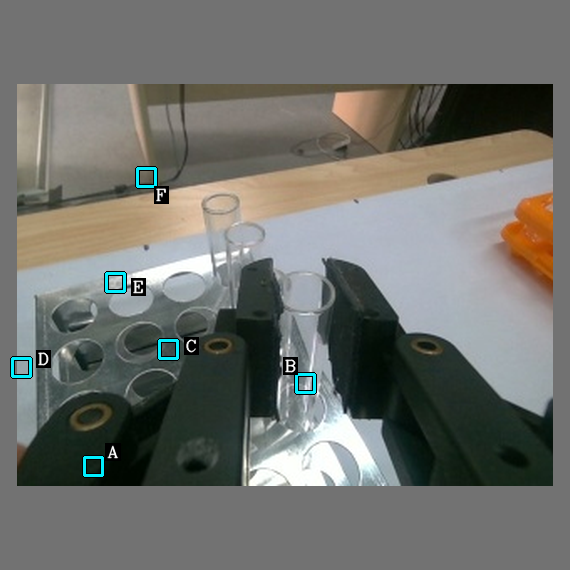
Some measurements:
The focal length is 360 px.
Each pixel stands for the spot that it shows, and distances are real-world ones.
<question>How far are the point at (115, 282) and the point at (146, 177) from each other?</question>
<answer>Around 1571mm.</answer>
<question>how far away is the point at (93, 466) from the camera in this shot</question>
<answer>Around 49mm.</answer>
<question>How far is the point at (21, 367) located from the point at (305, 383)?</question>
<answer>Around 193mm.</answer>
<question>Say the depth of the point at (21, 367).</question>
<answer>Around 204mm.</answer>
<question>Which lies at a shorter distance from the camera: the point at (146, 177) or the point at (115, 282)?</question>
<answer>The point at (115, 282).</answer>
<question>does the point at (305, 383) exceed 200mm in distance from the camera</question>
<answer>No.</answer>
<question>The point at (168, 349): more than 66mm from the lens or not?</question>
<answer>Yes.</answer>
